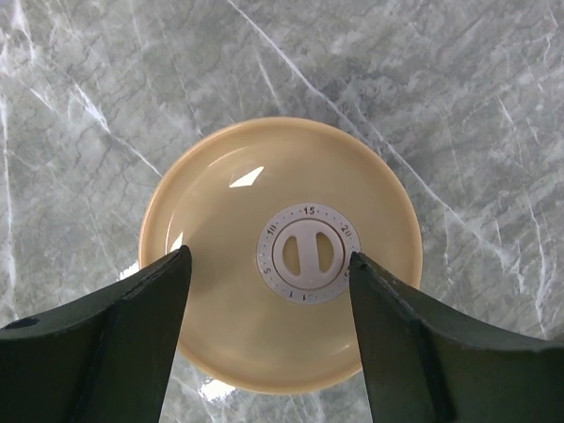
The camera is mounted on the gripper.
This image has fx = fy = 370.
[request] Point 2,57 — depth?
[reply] That's 20.8 cm.
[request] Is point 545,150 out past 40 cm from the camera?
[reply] No
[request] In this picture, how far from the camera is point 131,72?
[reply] Maybe 21.1 cm.
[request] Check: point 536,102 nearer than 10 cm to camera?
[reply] No
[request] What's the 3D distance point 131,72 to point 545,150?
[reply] About 25.1 cm, straight-line.
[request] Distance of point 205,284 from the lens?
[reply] Close to 15.2 cm.
